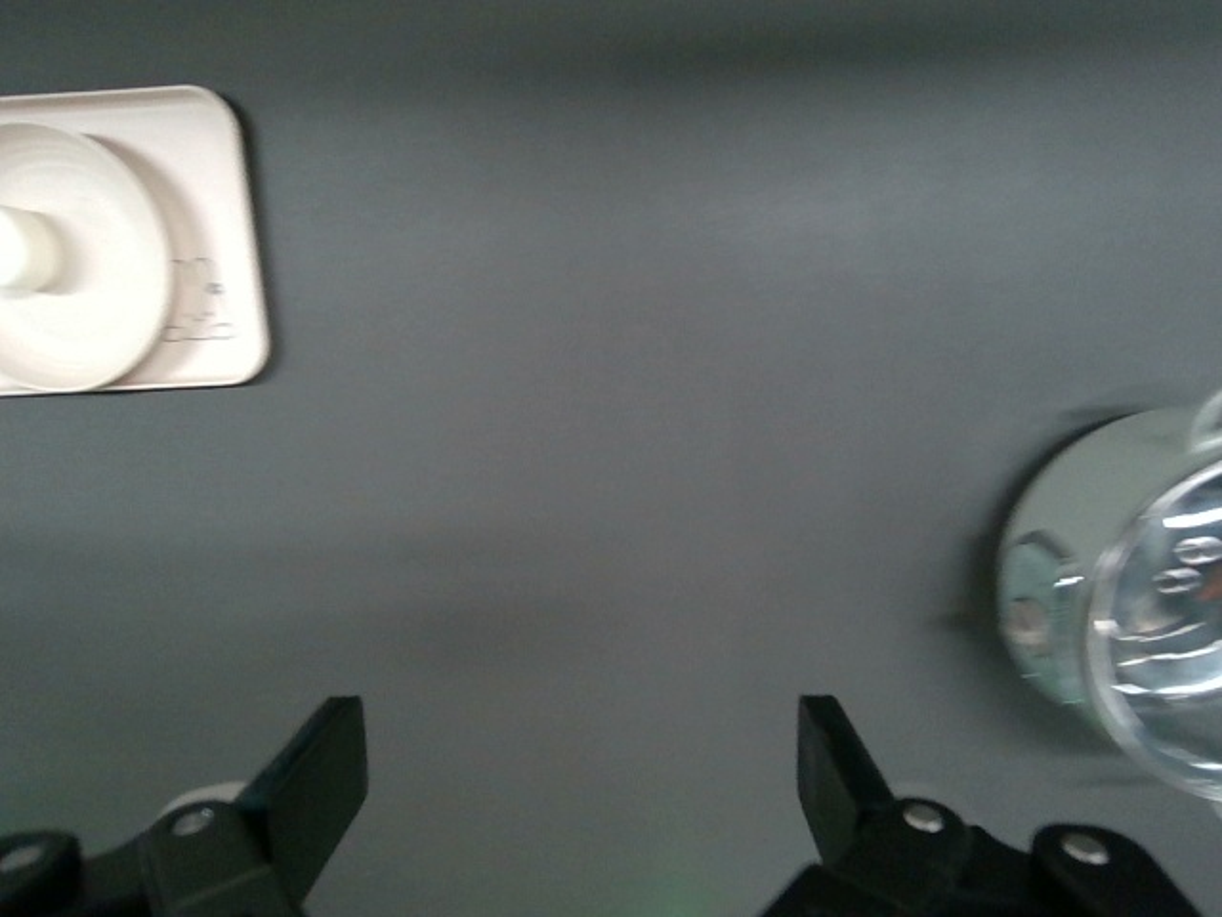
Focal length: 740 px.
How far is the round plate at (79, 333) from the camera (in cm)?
56.2
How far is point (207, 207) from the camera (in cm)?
56.2
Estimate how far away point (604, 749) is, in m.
0.642
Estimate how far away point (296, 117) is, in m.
0.549
